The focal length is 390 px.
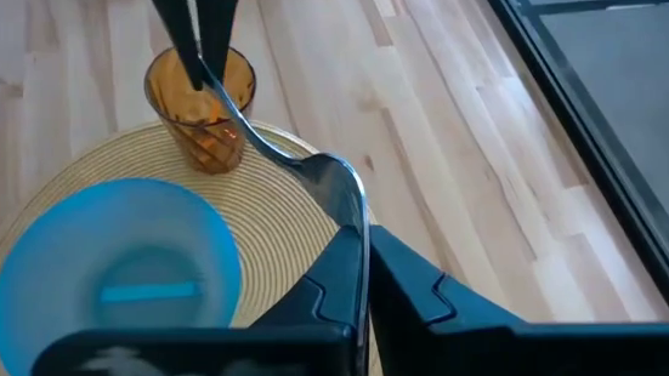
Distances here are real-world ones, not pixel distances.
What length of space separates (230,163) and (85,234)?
0.457 ft

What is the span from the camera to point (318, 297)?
67 millimetres

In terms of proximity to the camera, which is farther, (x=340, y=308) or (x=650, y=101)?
(x=650, y=101)

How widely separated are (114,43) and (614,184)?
0.622 m

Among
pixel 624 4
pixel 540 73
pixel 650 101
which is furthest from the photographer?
pixel 624 4

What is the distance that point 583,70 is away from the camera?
1.799m

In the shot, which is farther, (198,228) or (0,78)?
(0,78)

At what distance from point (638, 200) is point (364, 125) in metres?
0.338

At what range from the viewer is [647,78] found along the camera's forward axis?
184.6 cm

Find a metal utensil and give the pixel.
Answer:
(272, 143)

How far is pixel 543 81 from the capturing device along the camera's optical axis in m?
0.537

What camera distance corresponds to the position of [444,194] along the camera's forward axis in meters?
0.446

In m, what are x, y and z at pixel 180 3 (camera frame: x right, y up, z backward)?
(-0.067, 0.081, -0.169)

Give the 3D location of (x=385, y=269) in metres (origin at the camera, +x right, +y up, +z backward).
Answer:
(0.011, -0.017, -0.084)

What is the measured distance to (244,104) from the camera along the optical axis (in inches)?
12.81

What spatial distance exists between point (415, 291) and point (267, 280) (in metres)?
0.324

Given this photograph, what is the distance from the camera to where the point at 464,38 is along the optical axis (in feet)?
1.821

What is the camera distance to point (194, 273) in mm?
365
